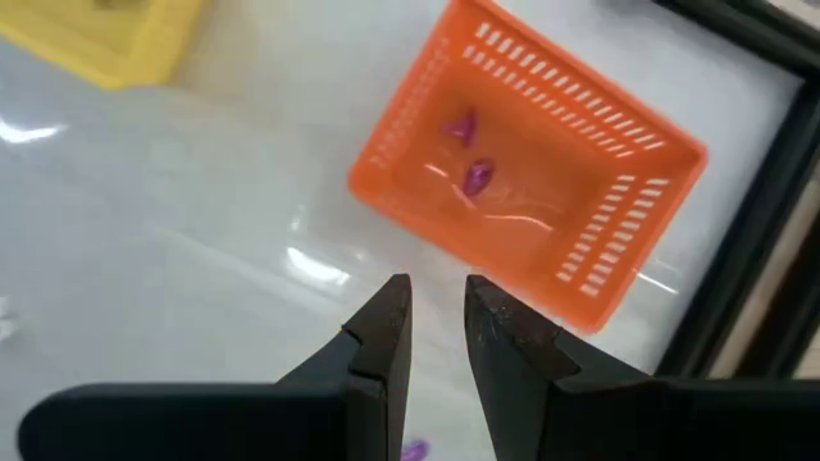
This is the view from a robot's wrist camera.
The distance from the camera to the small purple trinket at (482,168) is 256 mm.
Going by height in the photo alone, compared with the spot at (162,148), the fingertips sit lower.
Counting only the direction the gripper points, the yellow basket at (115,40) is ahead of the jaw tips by 165 mm.
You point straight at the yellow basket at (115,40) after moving 178 mm to the left and 74 mm up.
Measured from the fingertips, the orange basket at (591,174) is 196 mm away.
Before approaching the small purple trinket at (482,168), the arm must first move 36 mm to the right and 1 mm up.
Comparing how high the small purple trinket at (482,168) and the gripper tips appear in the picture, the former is higher.
